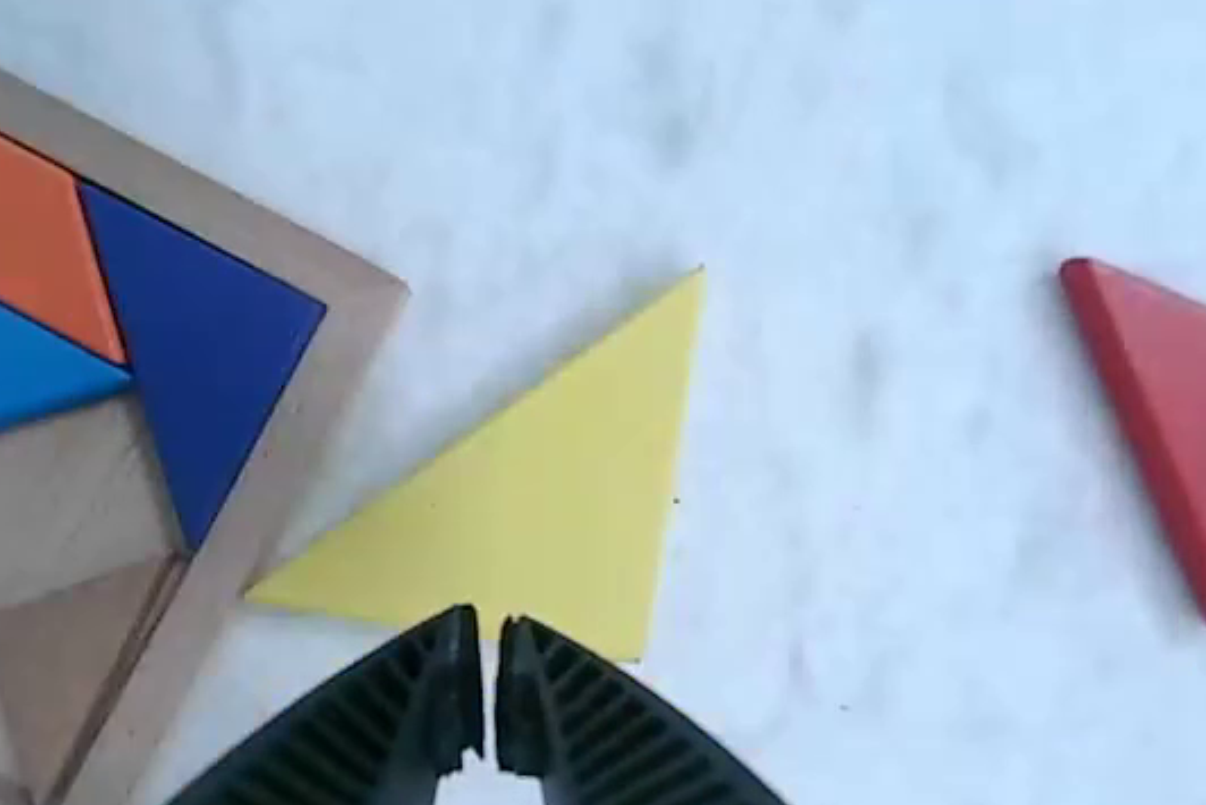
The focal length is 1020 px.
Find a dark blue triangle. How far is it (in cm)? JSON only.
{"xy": [218, 334], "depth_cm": 17.3}
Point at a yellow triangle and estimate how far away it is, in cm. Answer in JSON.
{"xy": [536, 518], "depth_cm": 17.4}
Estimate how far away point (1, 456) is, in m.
0.178
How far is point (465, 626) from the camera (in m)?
0.123
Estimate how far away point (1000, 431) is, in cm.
17.6
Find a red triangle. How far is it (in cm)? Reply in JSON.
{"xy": [1159, 345], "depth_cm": 17.0}
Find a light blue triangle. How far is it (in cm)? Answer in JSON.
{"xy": [1, 370], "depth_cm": 17.6}
